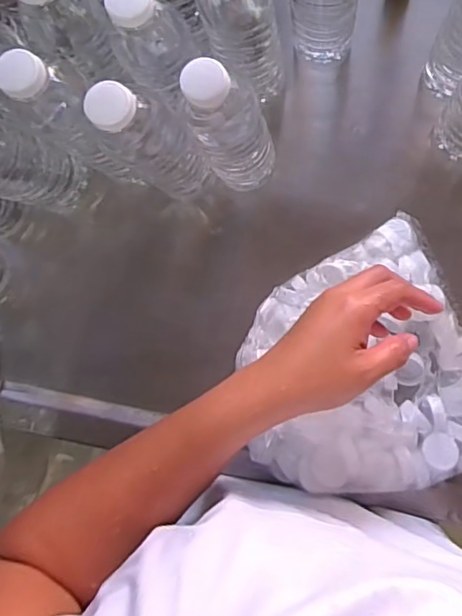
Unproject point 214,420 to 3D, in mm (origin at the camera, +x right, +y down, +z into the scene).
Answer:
(-8, 67, 384)

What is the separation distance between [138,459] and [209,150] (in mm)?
274

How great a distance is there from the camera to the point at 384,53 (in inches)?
24.55

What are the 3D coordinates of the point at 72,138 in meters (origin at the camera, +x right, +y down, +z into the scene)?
(-0.144, -0.160, 0.490)

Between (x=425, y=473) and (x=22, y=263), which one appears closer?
(x=425, y=473)

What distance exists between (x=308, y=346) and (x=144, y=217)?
10.37 inches

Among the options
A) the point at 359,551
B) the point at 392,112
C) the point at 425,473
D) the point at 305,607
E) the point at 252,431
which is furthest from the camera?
the point at 392,112

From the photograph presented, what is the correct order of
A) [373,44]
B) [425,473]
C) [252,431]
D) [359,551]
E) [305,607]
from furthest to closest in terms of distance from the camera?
1. [373,44]
2. [425,473]
3. [252,431]
4. [359,551]
5. [305,607]

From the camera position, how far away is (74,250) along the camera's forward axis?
573 mm

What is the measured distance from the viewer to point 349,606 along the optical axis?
27.7 centimetres

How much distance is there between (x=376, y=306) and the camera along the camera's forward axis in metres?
0.365

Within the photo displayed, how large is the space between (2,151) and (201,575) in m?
0.338

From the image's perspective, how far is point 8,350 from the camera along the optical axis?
0.570m

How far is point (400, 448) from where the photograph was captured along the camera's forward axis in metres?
0.479

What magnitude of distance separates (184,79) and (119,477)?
267 millimetres

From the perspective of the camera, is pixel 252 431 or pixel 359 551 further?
pixel 252 431

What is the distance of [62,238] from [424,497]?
42.4 cm

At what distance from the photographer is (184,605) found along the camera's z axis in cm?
29.6

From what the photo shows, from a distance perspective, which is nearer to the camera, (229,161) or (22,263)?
(229,161)

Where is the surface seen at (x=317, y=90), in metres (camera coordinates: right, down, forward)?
(0.096, -0.245, 0.559)

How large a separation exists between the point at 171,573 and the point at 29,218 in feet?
1.252

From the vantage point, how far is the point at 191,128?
1.639 ft

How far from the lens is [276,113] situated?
1.762ft
